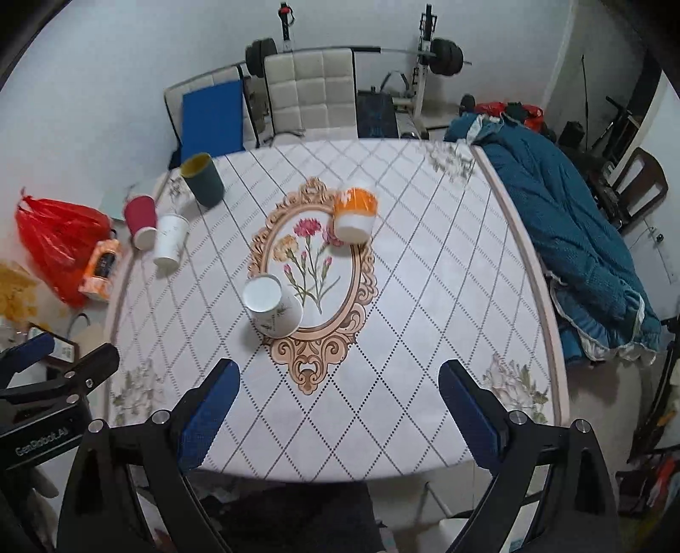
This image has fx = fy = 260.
Looking at the gripper camera image, is the orange-and-white cup at (355, 214) narrower than 44 mm? Reply YES or NO.
NO.

To reach the white paper cup at (170, 239), which way would the orange-and-white cup at (355, 214) need to slide across the image, right or left?
Left.

On screen, must the red paper cup at (140, 220) move down or up to reach the white floral cup at (272, 305)?
Down.

